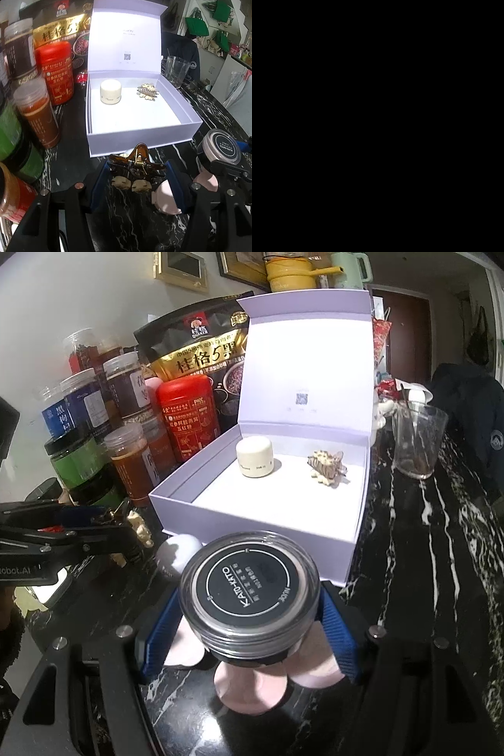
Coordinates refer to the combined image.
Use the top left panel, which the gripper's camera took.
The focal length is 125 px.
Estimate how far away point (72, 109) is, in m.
0.277
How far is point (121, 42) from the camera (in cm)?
29.6
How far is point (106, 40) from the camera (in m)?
0.281
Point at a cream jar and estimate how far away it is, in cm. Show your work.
Location: (111, 91)
Opposite edges: (99, 91), (121, 91)
Size in the image = 121 - 99 = 22 px
Physical size ≈ 5.2 cm
Depth = focal length × physical size / size in the image = 125 × 5.2 / 22 = 29.5 cm
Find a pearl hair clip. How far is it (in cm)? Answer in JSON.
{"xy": [147, 90], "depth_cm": 32.9}
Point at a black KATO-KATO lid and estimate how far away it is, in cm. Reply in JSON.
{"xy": [220, 148], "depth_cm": 13.5}
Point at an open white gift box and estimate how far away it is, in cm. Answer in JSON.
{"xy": [142, 135], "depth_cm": 20.4}
